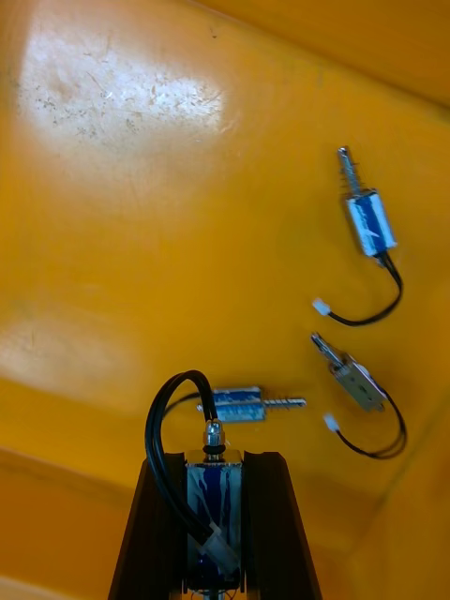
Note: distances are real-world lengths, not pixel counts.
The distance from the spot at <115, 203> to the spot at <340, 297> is 128 mm.
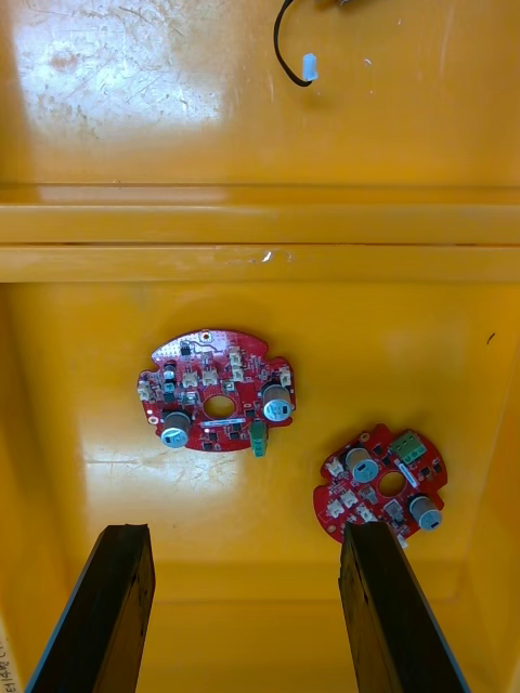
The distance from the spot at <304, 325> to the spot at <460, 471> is 153 mm.
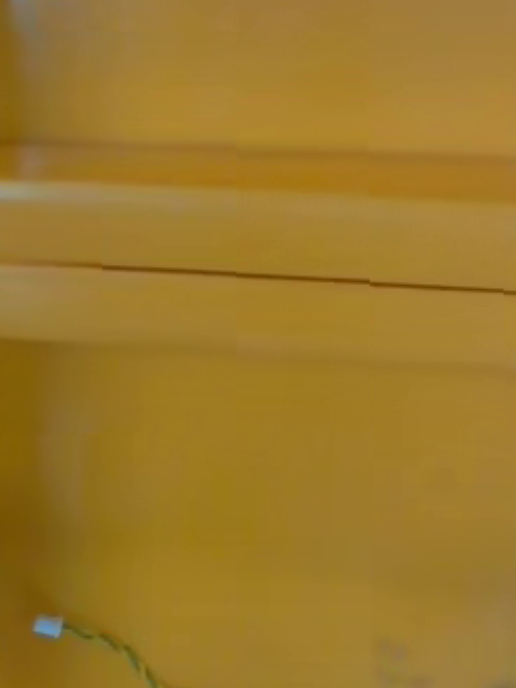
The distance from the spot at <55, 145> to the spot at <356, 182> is 84 mm.
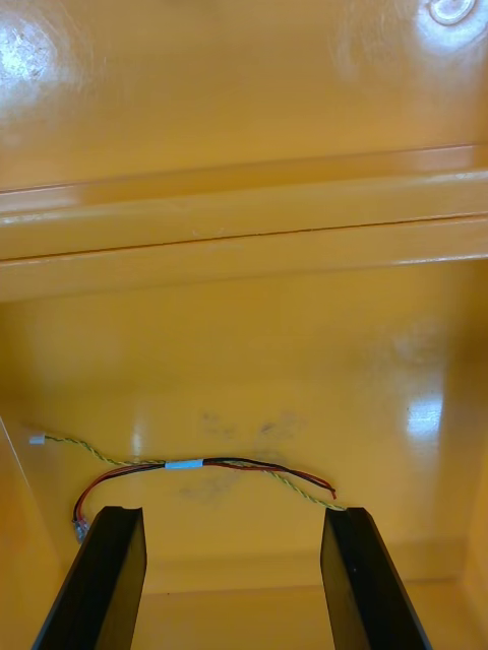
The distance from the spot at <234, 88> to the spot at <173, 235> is 84 mm.
